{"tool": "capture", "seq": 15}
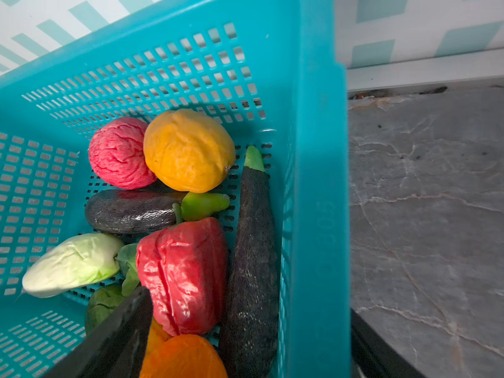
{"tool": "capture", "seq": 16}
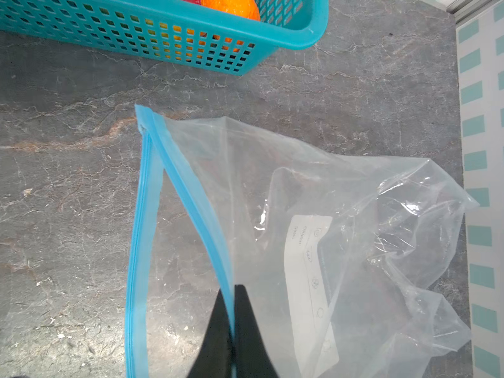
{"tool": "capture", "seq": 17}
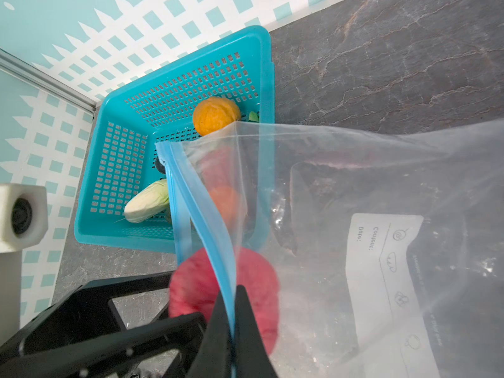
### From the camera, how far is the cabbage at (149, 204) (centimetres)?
Along the camera's viewing axis, the cabbage at (149, 204) is 35.6 centimetres out.

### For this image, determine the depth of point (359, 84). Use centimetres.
The camera sees point (359, 84) at a depth of 30.0 centimetres.

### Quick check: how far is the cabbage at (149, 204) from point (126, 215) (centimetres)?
Point (126, 215) lies at a distance from the cabbage at (149, 204) of about 5.6 centimetres.

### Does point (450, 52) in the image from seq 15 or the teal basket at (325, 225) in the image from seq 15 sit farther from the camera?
Out of point (450, 52) in the image from seq 15 and the teal basket at (325, 225) in the image from seq 15, the one further from the camera is point (450, 52) in the image from seq 15.

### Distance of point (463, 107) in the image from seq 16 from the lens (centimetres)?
The photo places point (463, 107) in the image from seq 16 at a depth of 43.2 centimetres.

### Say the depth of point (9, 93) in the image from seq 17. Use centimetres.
From the lens, point (9, 93) in the image from seq 17 is about 48.6 centimetres away.

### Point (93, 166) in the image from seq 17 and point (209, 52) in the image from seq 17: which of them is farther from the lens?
Looking at point (93, 166) in the image from seq 17 and point (209, 52) in the image from seq 17, the one further back is point (93, 166) in the image from seq 17.

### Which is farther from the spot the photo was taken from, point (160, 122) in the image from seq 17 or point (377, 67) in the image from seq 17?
Of point (160, 122) in the image from seq 17 and point (377, 67) in the image from seq 17, the one with the larger depth is point (160, 122) in the image from seq 17.

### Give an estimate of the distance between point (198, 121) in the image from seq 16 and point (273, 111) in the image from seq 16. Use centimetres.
The distance from point (198, 121) in the image from seq 16 to point (273, 111) in the image from seq 16 is 9.6 centimetres.

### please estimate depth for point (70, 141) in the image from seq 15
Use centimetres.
Point (70, 141) in the image from seq 15 lies at roughly 25.9 centimetres from the camera.

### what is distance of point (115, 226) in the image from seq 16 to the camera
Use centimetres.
Point (115, 226) in the image from seq 16 lies at roughly 20.1 centimetres from the camera.

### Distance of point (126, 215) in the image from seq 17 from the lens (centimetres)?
Point (126, 215) in the image from seq 17 has a depth from the camera of 37.0 centimetres.

